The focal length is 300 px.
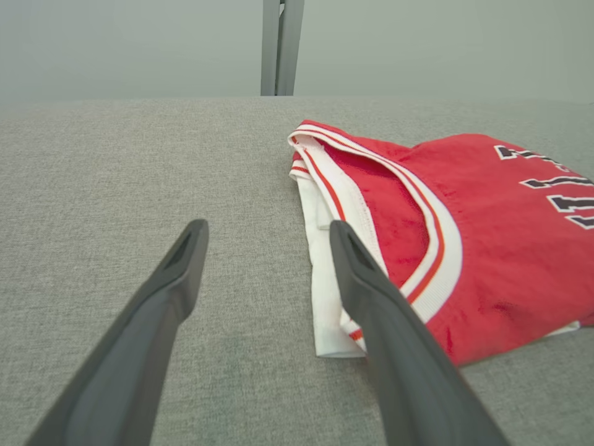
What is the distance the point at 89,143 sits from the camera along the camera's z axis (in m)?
0.245

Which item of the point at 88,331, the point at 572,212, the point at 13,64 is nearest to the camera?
the point at 88,331

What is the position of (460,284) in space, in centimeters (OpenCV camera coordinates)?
(8.0, 3.0, 15.8)

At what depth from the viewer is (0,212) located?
178mm

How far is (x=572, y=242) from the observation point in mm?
172

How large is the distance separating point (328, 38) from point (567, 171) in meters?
0.545

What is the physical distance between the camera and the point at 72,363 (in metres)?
0.127

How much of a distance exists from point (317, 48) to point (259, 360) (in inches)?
25.56

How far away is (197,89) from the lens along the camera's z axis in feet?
1.974

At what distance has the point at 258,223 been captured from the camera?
20.0cm

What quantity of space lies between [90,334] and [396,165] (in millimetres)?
205

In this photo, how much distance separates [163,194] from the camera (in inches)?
8.20

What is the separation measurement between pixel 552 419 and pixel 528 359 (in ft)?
0.089

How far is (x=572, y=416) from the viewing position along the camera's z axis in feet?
0.493

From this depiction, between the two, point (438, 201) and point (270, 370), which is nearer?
point (270, 370)

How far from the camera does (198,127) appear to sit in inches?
11.11

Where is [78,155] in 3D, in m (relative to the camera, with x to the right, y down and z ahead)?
(-0.182, -0.056, 0.229)

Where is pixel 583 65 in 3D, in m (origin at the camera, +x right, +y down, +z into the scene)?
(0.781, -0.427, 0.848)

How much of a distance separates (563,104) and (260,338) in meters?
0.596

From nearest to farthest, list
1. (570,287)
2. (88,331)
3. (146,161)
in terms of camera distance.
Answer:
(88,331) < (570,287) < (146,161)

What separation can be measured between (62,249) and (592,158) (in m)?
0.483

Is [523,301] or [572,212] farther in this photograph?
[572,212]

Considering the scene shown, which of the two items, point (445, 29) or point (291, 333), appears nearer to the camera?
point (291, 333)
